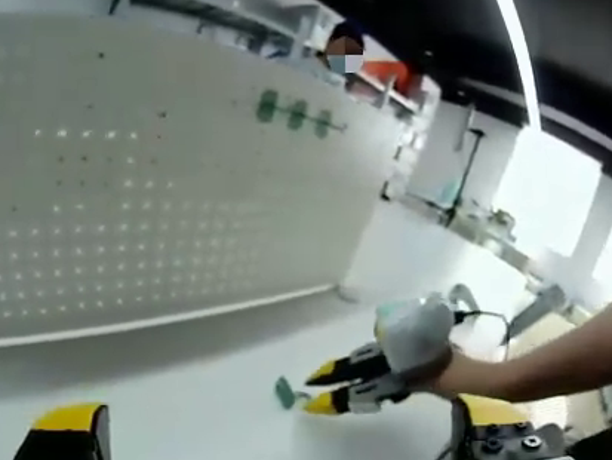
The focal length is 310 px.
Operator: The white perforated mounting plate seen at (125,177) vs the small green hook assembly seen at (285,393), which is nearer the lens?
Robot: white perforated mounting plate
Operator: How far is the surface at (317,152) from where the picture was taken, in inches? Leave out the unit.
Robot: 18.1
Operator: When you look at this picture and think about how far things are from the camera, which would you say is nearer, the surface at (306,359) or the surface at (30,414)?
Robot: surface at (30,414)
Operator: Give me the direct distance from the surface at (113,260) to the white perforated mounting plate seen at (125,177). Answer in inches. Leave out the unit.
Robot: 4.0
Operator: The surface at (105,46) vs the surface at (113,260): is the first one farther from the camera?
Robot: No
Operator: Calculate the distance from the small green hook assembly seen at (285,393) to the surface at (387,155). Answer in inches. Leave out the unit.
Robot: 18.2
Operator: What's the camera's distance to the surface at (141,416), in inches? Leave out the unit.
Robot: 10.1
